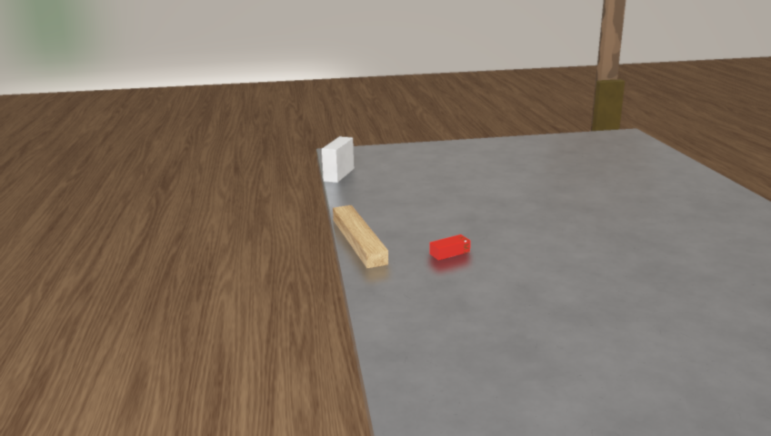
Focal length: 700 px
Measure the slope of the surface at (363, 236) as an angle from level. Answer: roughly 0°
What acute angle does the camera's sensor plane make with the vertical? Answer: roughly 23°
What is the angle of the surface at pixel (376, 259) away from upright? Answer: roughly 0°
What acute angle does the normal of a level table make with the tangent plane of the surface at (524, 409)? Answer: roughly 90°
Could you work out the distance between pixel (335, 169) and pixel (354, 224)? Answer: roughly 26.2 cm
